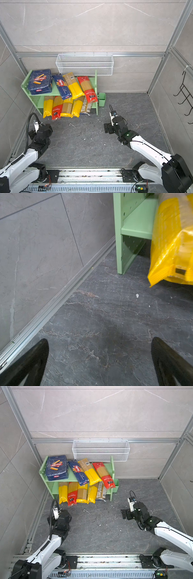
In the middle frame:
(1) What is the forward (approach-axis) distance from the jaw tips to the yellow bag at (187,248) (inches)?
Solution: 1.3 in
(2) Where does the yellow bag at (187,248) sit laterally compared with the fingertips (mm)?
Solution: 75 mm right
